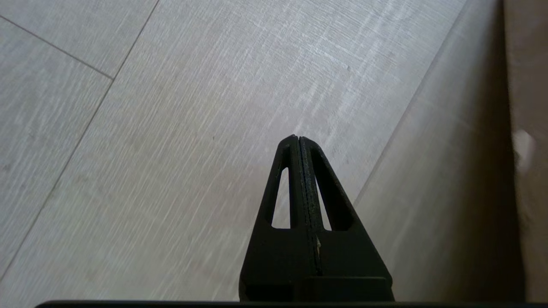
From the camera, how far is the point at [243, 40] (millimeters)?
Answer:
It's 210mm away.
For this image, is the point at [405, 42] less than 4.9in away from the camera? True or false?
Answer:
False
